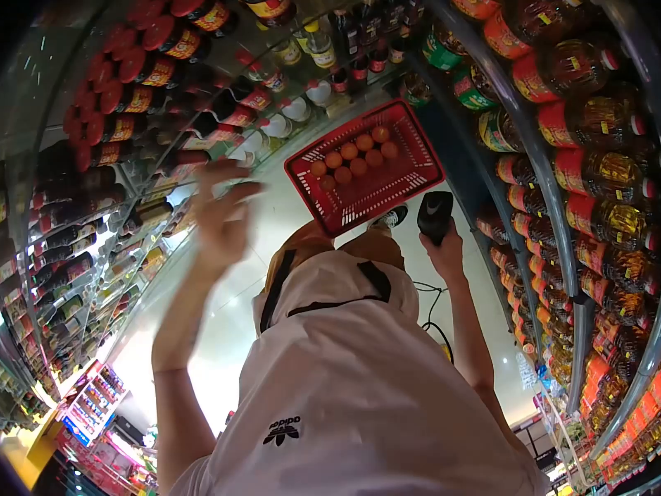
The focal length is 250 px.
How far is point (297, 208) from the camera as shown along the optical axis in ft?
5.54

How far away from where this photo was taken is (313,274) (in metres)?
0.50

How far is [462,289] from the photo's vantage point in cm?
45.3

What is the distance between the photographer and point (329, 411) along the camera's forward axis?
0.21 metres

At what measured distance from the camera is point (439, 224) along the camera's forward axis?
481mm

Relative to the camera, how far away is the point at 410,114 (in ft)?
2.39

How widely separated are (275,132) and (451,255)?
2.496 ft

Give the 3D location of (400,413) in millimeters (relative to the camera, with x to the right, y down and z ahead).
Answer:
(67, 161, 203)

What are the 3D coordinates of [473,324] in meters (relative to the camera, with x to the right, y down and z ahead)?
(0.289, 0.154, 0.440)

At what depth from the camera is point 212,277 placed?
292 mm

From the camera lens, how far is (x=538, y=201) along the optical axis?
0.60 metres

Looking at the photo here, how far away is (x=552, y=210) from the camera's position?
458 millimetres

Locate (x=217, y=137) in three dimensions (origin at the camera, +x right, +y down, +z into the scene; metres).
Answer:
(-0.298, -0.291, 0.576)

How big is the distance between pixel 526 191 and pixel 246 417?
957 mm
